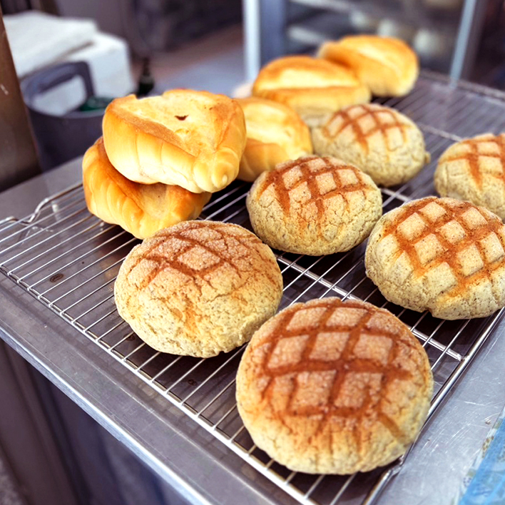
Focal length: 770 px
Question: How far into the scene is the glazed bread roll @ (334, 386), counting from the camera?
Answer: ~43.6cm

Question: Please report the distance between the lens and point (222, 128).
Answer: ~58.2cm

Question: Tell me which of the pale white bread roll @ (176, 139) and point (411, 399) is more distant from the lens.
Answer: the pale white bread roll @ (176, 139)

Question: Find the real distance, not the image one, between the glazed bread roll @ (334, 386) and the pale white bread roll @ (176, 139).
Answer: ~23.1cm

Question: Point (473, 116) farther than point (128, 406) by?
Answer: ~31.9cm

